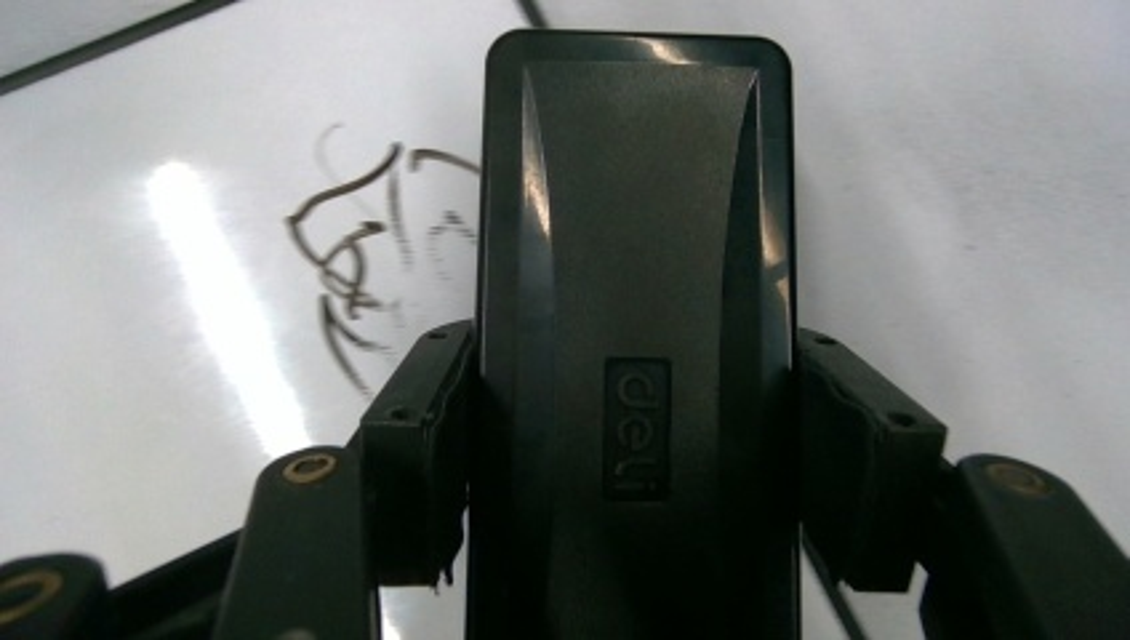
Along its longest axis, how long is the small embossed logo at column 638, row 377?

about 0.018 m

